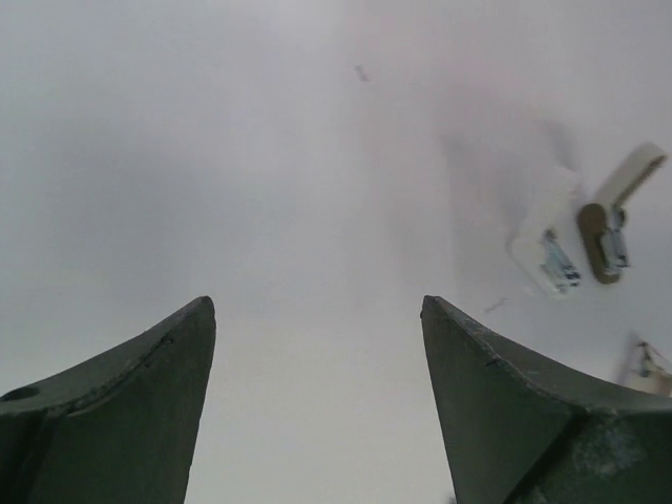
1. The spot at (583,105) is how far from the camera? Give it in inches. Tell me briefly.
Looking through the camera, the spot at (583,105) is about 17.1 in away.
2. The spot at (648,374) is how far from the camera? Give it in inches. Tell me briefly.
Looking through the camera, the spot at (648,374) is about 14.3 in away.
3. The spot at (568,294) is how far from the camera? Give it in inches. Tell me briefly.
Looking through the camera, the spot at (568,294) is about 13.7 in away.
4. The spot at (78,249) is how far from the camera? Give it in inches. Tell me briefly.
Looking through the camera, the spot at (78,249) is about 8.4 in away.
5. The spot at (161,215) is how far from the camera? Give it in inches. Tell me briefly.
Looking through the camera, the spot at (161,215) is about 9.2 in away.
